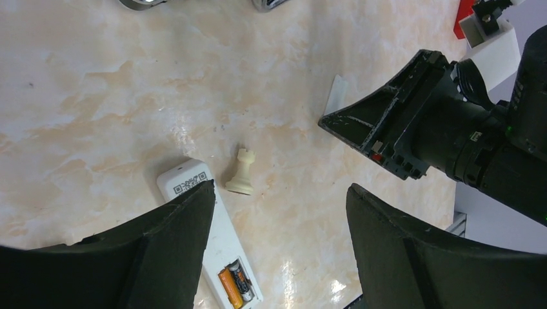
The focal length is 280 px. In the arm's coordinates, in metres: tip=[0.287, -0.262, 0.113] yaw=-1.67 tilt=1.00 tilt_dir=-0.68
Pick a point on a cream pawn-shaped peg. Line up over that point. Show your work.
Cream pawn-shaped peg: pixel (238, 185)
Where the gripper would land: (210, 173)
Error right in the picture ~ 0.035 m
Error up in the picture ~ -0.016 m
Picture right, in the arm's axes = (cos(yaw), sin(yaw)) = (cos(-1.67), sin(-1.67)) = (-0.099, -0.995)
Picture up, in the arm's axes = (-sin(yaw), cos(yaw)) = (0.995, -0.099)
Move = error right * picture right + error up * picture up = 0.035 * (-0.099, -0.995) + (-0.016) * (0.995, -0.099) = (-0.019, -0.033) m
Goal = tip + move = (0.287, -0.262) + (-0.019, -0.033) = (0.268, -0.295) m
Length of the move = sqrt((-0.019)**2 + (-0.033)**2) = 0.038 m
Lined up before the move (within 0.02 m)? 0.038 >= 0.02, so no
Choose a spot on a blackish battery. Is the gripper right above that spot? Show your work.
Blackish battery: pixel (234, 267)
Where the gripper would land: (210, 173)
Error right in the picture ~ 0.023 m
Error up in the picture ~ -0.084 m
Picture right, in the arm's axes = (cos(yaw), sin(yaw)) = (cos(-1.67), sin(-1.67)) = (-0.099, -0.995)
Picture up, in the arm's axes = (-sin(yaw), cos(yaw)) = (0.995, -0.099)
Move = error right * picture right + error up * picture up = 0.023 * (-0.099, -0.995) + (-0.084) * (0.995, -0.099) = (-0.086, -0.015) m
Goal = tip + move = (0.287, -0.262) + (-0.086, -0.015) = (0.201, -0.277) m
Length of the move = sqrt((-0.086)**2 + (-0.015)**2) = 0.087 m
Lined up (within 0.02 m)? 0.087 >= 0.02, so no
